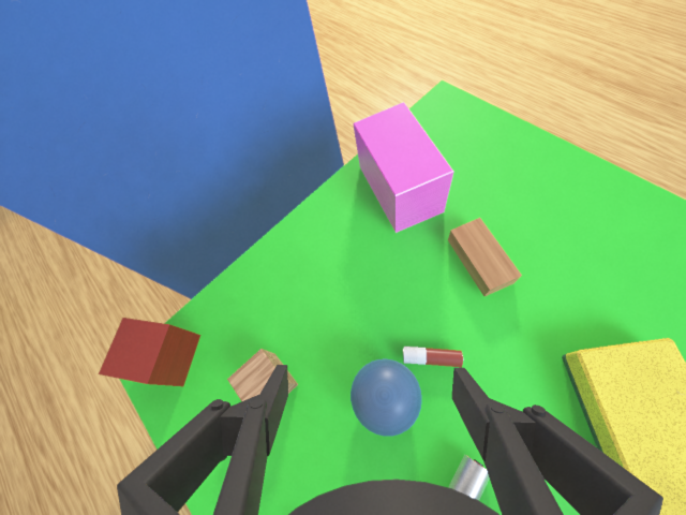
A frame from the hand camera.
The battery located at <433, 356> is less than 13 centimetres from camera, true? no
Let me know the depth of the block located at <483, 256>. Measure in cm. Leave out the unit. 29.9
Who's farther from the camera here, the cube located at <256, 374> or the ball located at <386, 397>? cube
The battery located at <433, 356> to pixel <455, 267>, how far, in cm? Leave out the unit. 9.4
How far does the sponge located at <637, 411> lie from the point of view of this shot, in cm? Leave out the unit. 22.8
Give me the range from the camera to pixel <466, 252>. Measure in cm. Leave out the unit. 30.4
